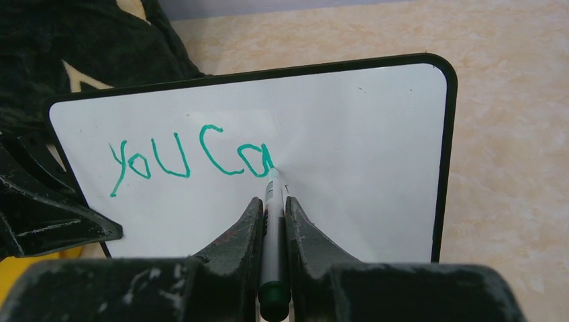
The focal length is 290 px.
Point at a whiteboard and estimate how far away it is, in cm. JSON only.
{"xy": [346, 122], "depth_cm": 18.8}
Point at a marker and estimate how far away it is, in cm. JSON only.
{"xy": [273, 293], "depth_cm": 8.3}
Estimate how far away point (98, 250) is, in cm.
35.9
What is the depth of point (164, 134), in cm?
21.7
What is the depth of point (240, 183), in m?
0.221
